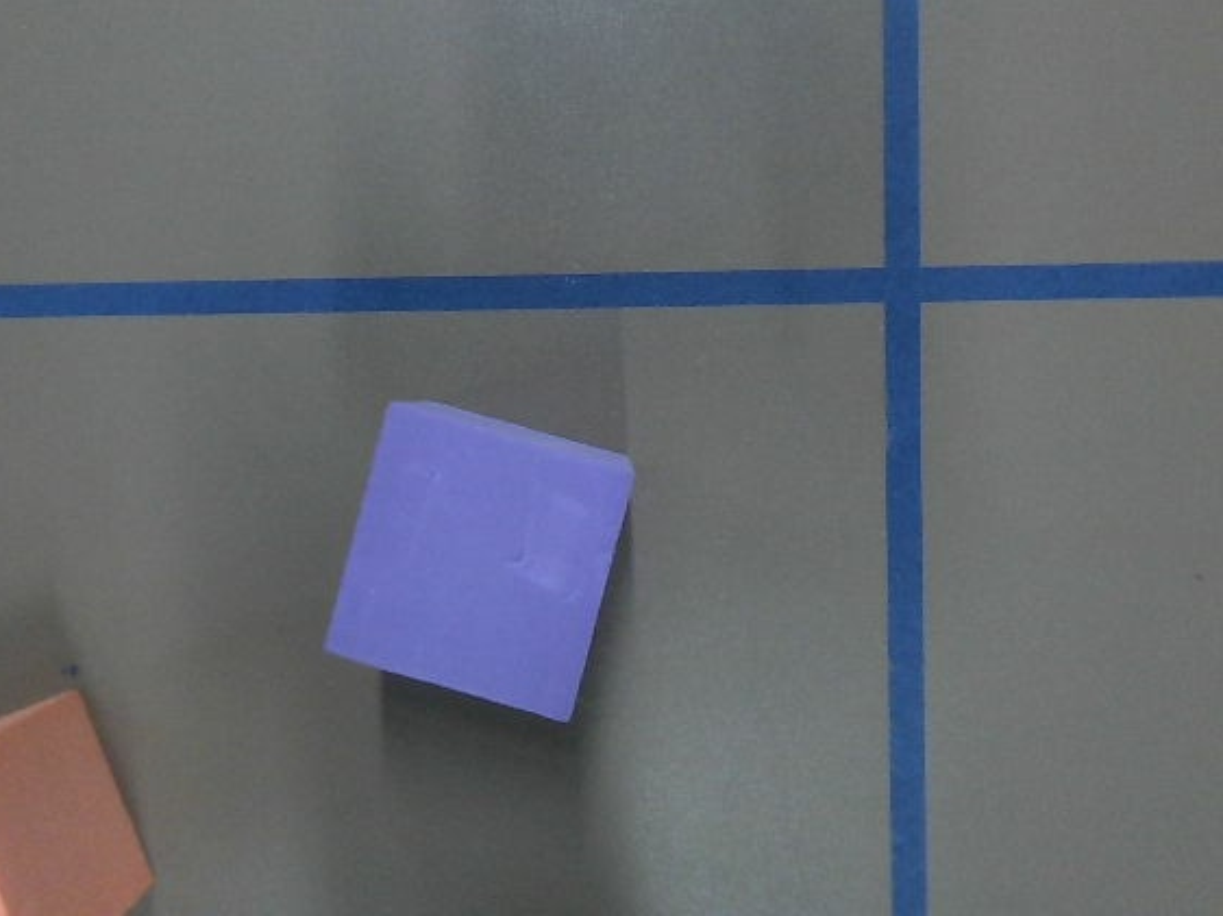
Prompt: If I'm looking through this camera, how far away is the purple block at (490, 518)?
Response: 23.5cm.

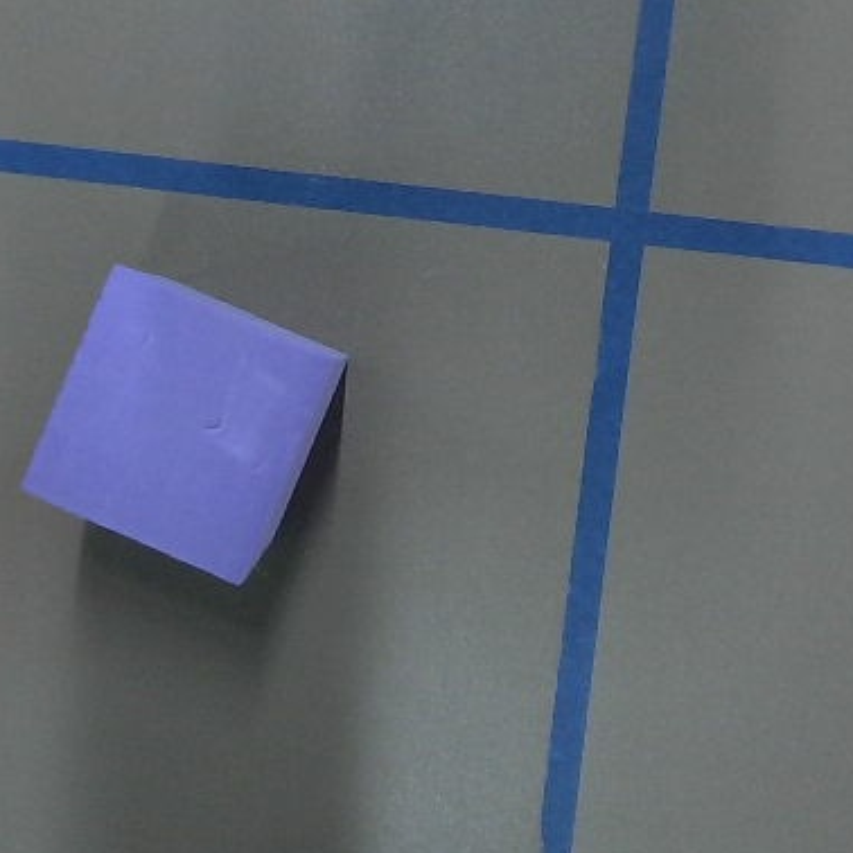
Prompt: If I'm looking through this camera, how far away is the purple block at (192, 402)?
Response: 25.7cm.

